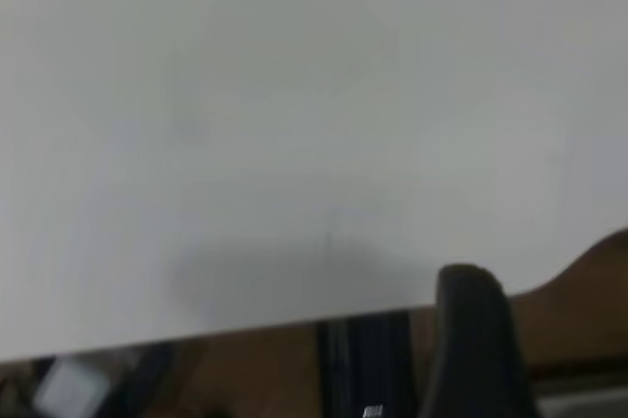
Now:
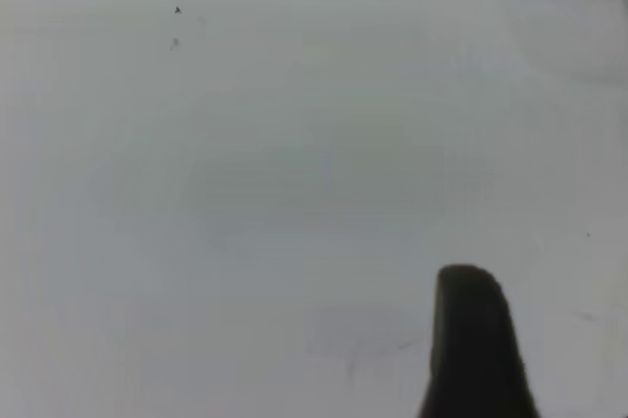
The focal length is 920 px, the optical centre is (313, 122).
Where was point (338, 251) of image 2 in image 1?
[298, 122]
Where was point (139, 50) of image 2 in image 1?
out of view
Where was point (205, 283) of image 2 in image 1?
[171, 170]
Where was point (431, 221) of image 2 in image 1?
[389, 78]
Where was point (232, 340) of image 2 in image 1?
[206, 223]
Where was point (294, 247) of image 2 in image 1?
[254, 123]
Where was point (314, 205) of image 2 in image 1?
[268, 75]
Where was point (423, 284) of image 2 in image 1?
on the gripper
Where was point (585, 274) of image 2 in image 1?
[545, 114]
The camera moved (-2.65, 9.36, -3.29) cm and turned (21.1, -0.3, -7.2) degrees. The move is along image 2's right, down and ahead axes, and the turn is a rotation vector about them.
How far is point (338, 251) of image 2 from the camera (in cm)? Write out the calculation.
Match in image 1: (298, 122)
Lens distortion: small
Corrected for the turn = (298, 122) rotated by (-21.1, 0.3, 7.2) degrees = (280, 474)
Shift in y = 474 - 251 = 223 px
Pixels from centre = 474 - 122 = 352 px
Depth = (focal length * move down - pixels from centre * move ahead) / shift = (920 * 9.36 - 352 * (-3.29)) / 223 = (8611.2 - (-1158.08)) / 223 = 9769.28 / 223 = 43.8 cm
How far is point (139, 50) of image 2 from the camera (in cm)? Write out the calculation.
Match in image 1: out of view, so can't triangulate
Depth ~ 48.7 cm
